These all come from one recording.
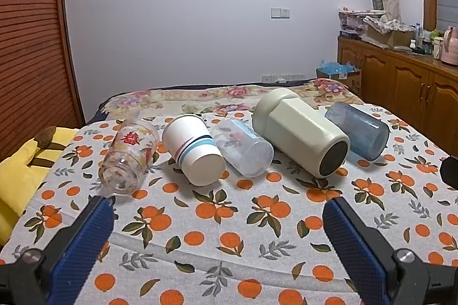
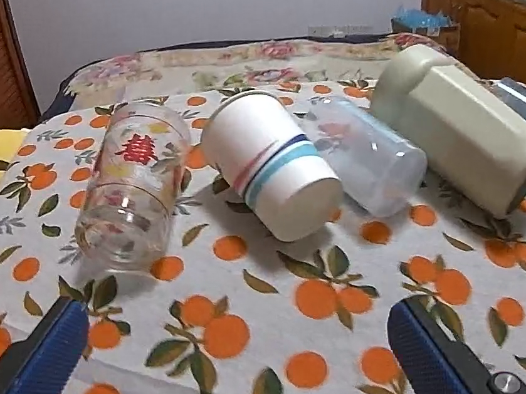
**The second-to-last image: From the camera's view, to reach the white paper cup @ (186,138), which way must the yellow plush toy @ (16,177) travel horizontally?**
Right

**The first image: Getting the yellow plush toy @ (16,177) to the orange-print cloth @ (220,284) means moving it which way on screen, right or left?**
Right

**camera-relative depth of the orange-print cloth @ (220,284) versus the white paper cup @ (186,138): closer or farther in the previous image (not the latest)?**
Closer

